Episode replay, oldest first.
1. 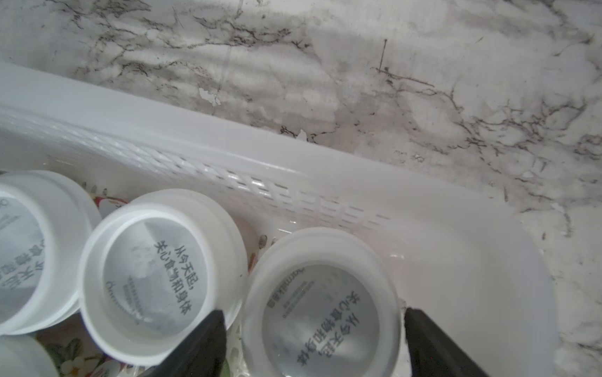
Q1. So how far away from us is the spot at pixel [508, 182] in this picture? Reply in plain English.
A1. The camera sees the spot at pixel [508, 182] at a depth of 169 millimeters.

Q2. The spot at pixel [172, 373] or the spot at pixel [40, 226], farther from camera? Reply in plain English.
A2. Of the spot at pixel [172, 373] and the spot at pixel [40, 226], the more distant from the viewpoint is the spot at pixel [40, 226].

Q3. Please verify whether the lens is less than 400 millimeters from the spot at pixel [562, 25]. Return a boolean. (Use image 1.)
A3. true

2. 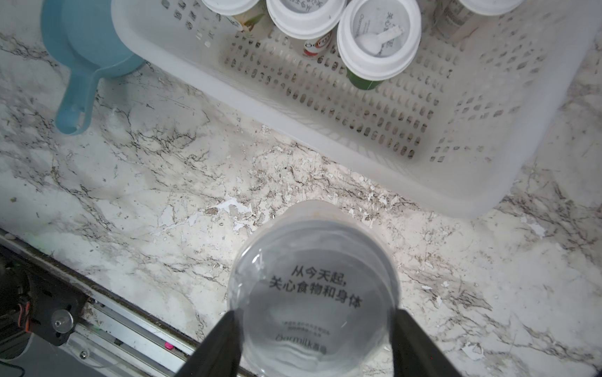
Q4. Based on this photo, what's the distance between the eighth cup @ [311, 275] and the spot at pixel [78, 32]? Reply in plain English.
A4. The 3D distance between the eighth cup @ [311, 275] and the spot at pixel [78, 32] comes to 426 millimeters.

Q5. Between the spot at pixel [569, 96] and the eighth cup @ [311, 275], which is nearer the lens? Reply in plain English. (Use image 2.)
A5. Of the eighth cup @ [311, 275] and the spot at pixel [569, 96], the camera is closer to the eighth cup @ [311, 275].

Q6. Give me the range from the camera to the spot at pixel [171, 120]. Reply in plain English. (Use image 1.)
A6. The distance from the camera to the spot at pixel [171, 120] is 82 millimeters.

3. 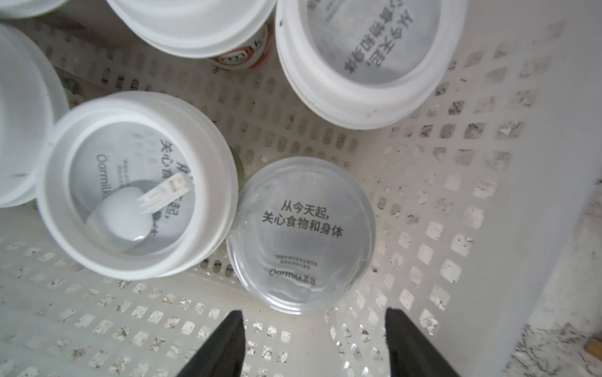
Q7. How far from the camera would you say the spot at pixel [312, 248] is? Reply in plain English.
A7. In this image, the depth of the spot at pixel [312, 248] is roughly 109 millimeters.

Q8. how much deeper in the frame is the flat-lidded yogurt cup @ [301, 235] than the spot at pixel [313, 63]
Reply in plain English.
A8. Relative to the spot at pixel [313, 63], the flat-lidded yogurt cup @ [301, 235] is further back by 34 millimeters.

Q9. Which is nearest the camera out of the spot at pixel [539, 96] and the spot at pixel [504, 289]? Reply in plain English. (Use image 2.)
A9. Of the spot at pixel [539, 96] and the spot at pixel [504, 289], nearest the camera position is the spot at pixel [539, 96].

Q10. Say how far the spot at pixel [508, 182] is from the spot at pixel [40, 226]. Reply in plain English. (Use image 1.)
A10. distance from the spot at pixel [508, 182] to the spot at pixel [40, 226] is roughly 273 millimeters

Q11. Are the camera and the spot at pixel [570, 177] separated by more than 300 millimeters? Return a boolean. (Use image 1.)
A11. false

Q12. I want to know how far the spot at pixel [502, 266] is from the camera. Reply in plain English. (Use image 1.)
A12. From where the picture was taken, the spot at pixel [502, 266] is about 74 millimeters away.

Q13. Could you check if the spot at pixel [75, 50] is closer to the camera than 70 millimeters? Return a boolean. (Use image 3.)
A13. false

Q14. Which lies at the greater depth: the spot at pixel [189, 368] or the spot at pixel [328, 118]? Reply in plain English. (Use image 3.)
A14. As for the spot at pixel [189, 368] and the spot at pixel [328, 118], the farther away is the spot at pixel [328, 118].

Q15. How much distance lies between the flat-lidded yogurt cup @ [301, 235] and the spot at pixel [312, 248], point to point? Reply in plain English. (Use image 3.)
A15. The vector from the flat-lidded yogurt cup @ [301, 235] to the spot at pixel [312, 248] has a length of 8 millimeters.

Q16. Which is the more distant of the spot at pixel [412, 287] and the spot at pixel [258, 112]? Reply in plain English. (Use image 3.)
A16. Comparing the spot at pixel [412, 287] with the spot at pixel [258, 112], the object at greater depth is the spot at pixel [258, 112].

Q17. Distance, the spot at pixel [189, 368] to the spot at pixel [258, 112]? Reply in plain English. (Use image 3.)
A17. Measured in 3D, the distance from the spot at pixel [189, 368] to the spot at pixel [258, 112] is 137 millimeters.

